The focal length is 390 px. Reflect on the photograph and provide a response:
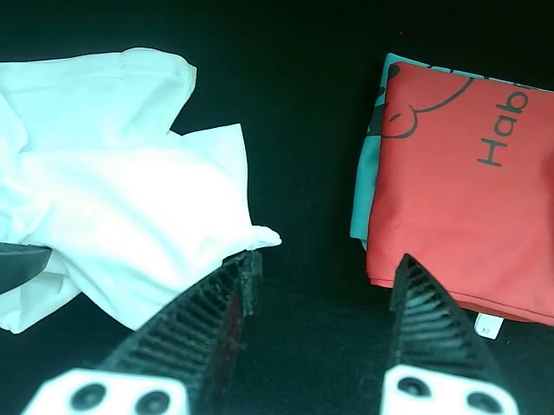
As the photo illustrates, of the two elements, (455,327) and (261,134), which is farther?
(261,134)

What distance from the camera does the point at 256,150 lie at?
27.9 cm

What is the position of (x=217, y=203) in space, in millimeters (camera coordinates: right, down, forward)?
(-38, 1, 268)

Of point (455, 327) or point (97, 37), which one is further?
point (97, 37)

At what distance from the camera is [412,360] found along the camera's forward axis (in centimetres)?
8.5

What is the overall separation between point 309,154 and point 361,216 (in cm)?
5.8

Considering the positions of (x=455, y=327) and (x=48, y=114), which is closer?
(x=455, y=327)

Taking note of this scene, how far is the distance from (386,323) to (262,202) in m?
0.121

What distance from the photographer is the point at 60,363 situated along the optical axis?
275mm

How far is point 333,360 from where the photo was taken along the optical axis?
276mm

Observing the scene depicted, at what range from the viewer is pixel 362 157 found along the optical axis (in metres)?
0.270

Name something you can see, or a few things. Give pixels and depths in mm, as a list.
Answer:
- white shirt (130, 216): 249 mm
- red shirt (467, 191): 245 mm

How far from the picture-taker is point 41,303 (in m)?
0.264

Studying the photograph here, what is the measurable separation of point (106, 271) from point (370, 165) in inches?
7.20

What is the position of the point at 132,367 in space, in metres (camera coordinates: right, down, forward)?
(-0.031, 0.036, 0.086)

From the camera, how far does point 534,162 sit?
0.249m

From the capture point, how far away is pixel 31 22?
281mm

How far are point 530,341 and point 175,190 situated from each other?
0.882ft
